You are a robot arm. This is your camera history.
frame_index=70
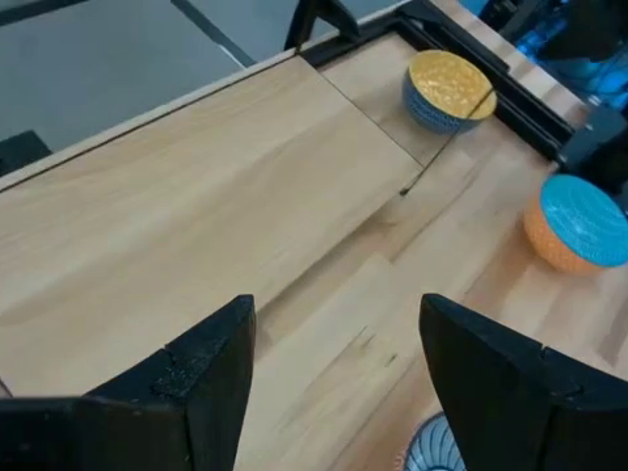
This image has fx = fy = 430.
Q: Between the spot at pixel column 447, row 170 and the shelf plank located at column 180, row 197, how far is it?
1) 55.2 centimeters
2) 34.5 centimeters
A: 2
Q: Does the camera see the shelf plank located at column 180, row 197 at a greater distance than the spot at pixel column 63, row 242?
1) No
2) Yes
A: 2
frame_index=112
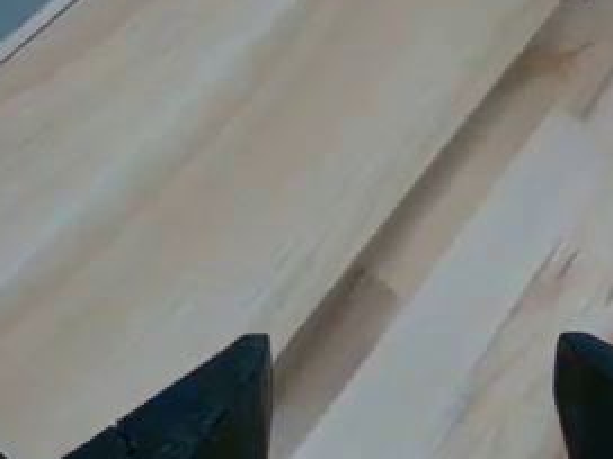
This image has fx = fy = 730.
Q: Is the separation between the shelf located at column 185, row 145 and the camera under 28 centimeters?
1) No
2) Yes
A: 1
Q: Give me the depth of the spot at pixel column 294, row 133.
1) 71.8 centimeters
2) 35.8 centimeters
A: 2
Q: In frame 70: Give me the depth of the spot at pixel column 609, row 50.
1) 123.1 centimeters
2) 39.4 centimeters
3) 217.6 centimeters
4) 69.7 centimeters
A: 2
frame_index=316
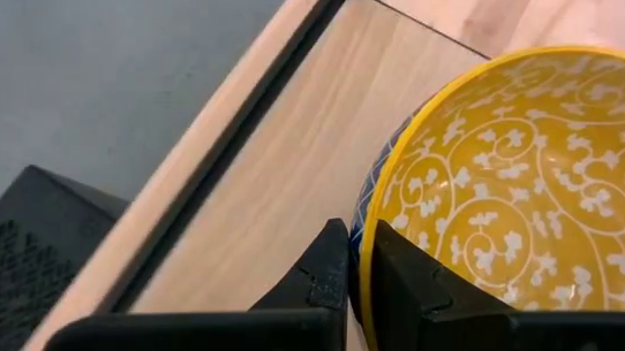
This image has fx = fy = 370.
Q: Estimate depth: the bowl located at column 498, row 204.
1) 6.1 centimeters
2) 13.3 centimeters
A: 2
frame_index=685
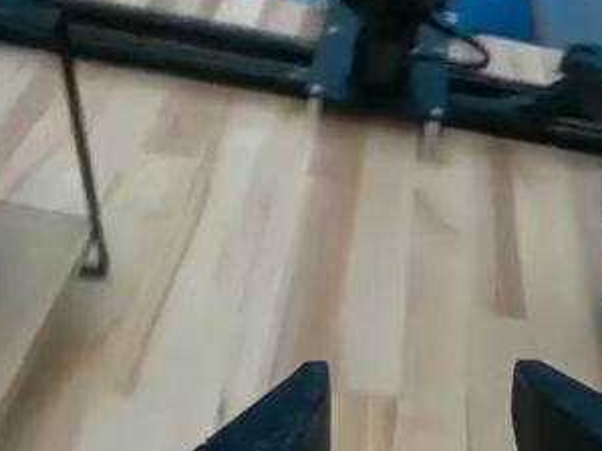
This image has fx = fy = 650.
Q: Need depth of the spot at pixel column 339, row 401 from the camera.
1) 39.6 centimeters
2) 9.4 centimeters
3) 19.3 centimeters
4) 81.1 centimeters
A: 1
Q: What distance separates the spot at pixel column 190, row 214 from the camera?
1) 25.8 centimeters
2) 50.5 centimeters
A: 2
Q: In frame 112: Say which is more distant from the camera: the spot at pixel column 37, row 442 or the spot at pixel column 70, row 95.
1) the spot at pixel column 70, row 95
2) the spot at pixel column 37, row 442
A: 1
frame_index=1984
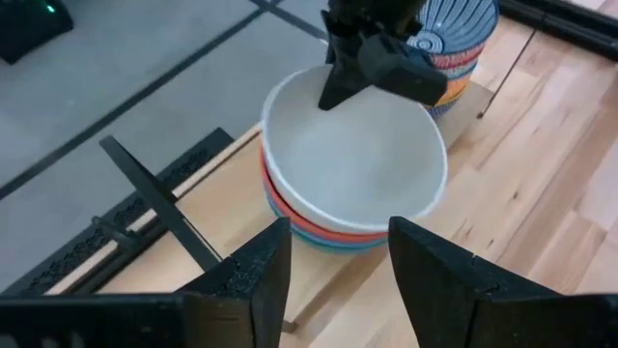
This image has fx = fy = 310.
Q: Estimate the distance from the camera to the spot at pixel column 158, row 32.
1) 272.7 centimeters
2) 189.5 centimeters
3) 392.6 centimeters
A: 2
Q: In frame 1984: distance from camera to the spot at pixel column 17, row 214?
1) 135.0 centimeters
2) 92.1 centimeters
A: 1
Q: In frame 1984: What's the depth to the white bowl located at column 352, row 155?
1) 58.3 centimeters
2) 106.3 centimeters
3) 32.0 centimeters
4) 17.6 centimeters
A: 3
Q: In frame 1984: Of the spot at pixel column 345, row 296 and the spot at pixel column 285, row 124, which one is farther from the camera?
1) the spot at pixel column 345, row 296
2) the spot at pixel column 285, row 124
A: 1
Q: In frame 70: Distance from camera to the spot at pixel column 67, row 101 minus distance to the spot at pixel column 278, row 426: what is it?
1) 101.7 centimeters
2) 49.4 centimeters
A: 1
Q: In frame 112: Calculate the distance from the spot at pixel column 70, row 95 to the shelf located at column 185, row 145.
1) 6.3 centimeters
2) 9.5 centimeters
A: 1
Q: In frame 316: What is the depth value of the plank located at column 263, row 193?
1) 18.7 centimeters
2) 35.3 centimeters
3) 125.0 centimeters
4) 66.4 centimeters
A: 1
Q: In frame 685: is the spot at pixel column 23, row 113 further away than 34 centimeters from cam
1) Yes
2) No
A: 1
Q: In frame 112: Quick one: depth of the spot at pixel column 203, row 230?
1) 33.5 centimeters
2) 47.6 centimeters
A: 1
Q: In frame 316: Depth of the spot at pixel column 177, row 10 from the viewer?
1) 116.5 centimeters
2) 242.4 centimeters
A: 1
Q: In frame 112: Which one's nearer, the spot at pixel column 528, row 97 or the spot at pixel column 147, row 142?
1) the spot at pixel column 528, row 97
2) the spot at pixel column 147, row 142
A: 2
